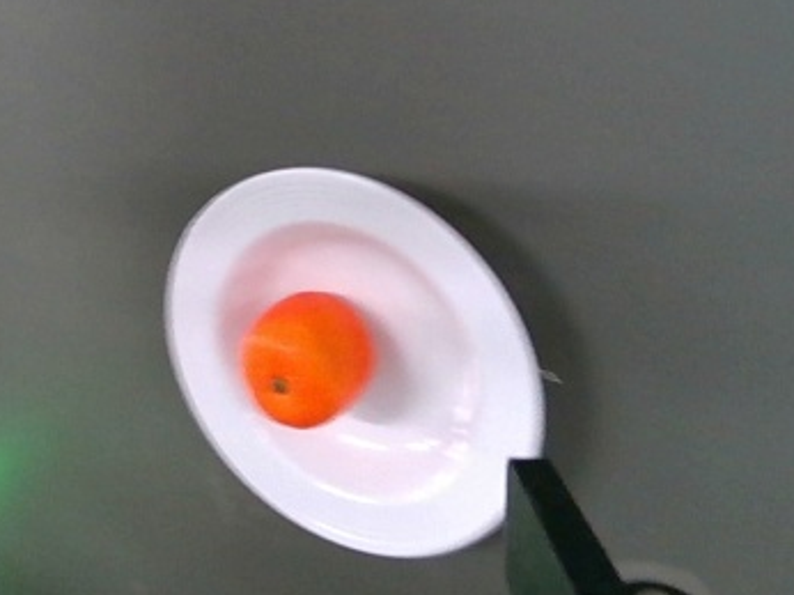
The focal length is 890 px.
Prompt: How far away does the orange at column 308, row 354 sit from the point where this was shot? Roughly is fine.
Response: around 44 centimeters

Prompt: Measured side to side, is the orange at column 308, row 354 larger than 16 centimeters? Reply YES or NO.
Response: NO

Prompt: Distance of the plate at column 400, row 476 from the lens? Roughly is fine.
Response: around 47 centimeters

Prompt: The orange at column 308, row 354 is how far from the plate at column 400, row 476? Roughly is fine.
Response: around 9 centimeters

